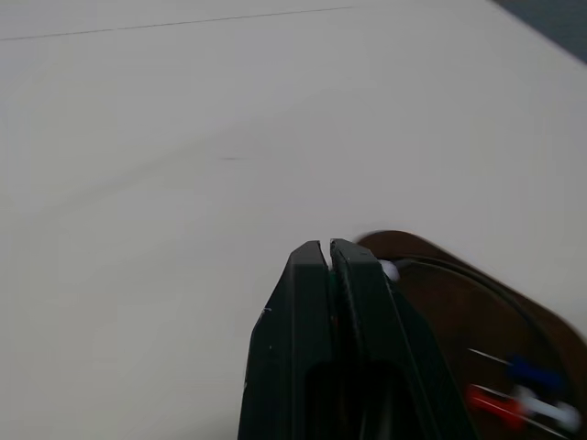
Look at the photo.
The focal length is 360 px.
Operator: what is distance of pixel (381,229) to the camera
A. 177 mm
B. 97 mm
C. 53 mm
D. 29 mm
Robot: A
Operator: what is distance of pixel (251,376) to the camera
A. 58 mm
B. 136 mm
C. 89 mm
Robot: A
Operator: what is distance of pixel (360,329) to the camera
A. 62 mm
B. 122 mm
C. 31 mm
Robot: A
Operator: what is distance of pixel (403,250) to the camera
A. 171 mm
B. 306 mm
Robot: A
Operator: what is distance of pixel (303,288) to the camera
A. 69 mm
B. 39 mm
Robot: A
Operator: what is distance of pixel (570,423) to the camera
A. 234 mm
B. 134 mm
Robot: B
